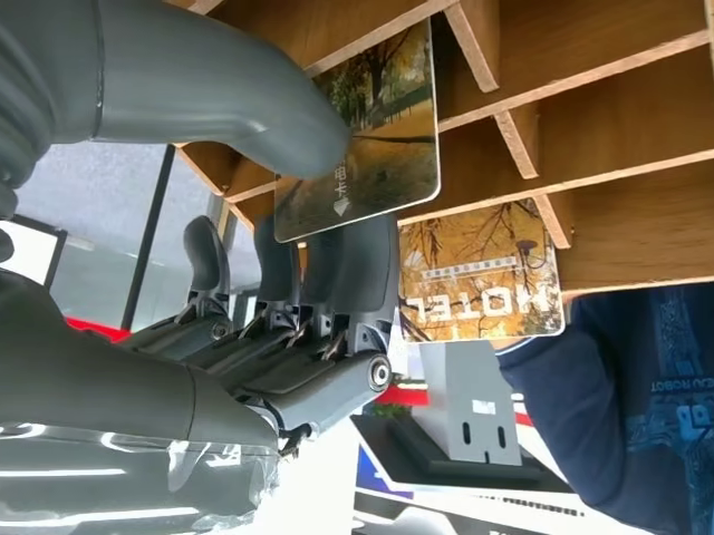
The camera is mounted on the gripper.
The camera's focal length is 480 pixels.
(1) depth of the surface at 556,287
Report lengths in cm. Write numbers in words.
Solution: twelve centimetres
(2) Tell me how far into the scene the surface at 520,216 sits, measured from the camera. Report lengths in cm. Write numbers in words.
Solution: twelve centimetres
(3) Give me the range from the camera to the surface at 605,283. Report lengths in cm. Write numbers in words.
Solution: eleven centimetres
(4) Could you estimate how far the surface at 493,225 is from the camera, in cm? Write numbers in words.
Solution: thirteen centimetres
